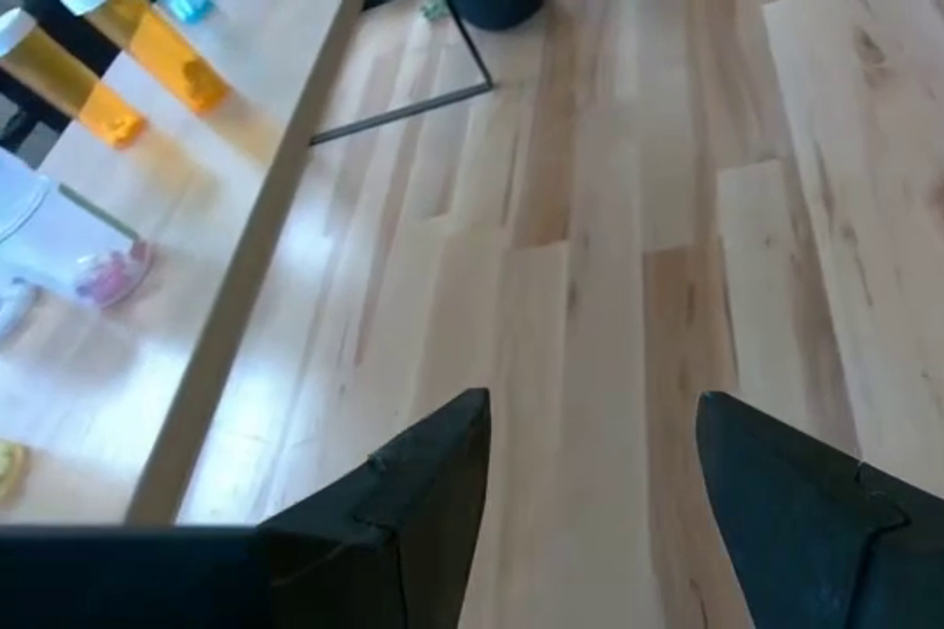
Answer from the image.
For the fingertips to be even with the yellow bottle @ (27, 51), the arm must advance 0.183 m.
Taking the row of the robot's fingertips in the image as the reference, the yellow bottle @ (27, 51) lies above it.
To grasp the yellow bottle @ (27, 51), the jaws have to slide left.
